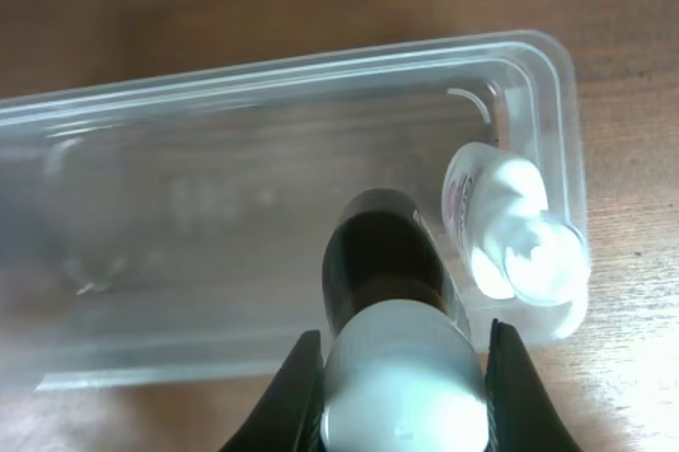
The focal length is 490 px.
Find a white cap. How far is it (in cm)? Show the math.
Position in the image: (419, 401)
Opposite edges: (325, 375), (481, 375)
Span in the image = 481 - 325 = 156 px
Actual span ~ 2.4 cm
Depth = focal length * actual span / span in the image = 490 * 2.4 / 156 = 7.5 cm
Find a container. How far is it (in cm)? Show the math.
Position in the image: (151, 194)
Opposite edges: (218, 69), (251, 374)
Span in the image = sqrt((251 - 218)**2 + (374 - 69)**2) = 307 px
Actual span ~ 20.3 cm
Depth = focal length * actual span / span in the image = 490 * 20.3 / 307 = 32.4 cm
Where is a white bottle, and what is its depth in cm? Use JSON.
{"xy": [520, 248], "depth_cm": 18.2}
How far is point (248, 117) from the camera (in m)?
0.308
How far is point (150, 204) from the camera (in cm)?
31.9
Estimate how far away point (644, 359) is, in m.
0.313
